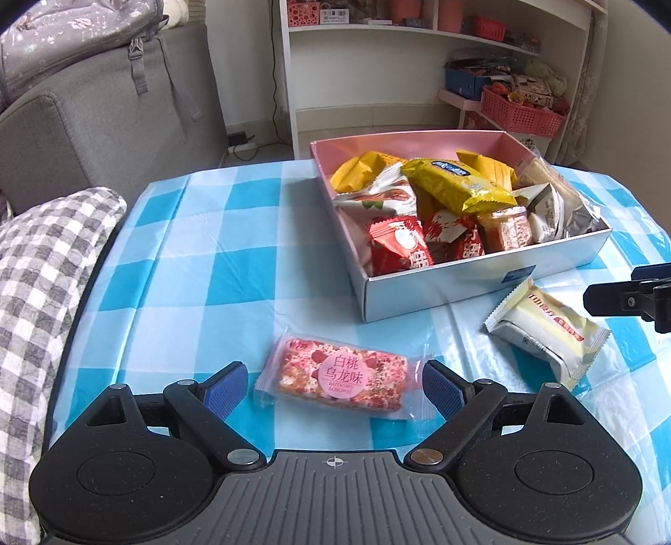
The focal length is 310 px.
Judging from the image, how far is the red snack packet at x=397, y=239 from the nearly pink-lined cardboard box at x=388, y=296? (in m) Format: JSON
=> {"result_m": 0.037}
How long would the pink peach bar at x=301, y=358 be if I held it up to a ruler? (in m) Format: JSON
=> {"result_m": 0.072}
camera to the pink peach bar at x=301, y=358 distance pls
(in m) Format: JSON
=> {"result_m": 0.176}
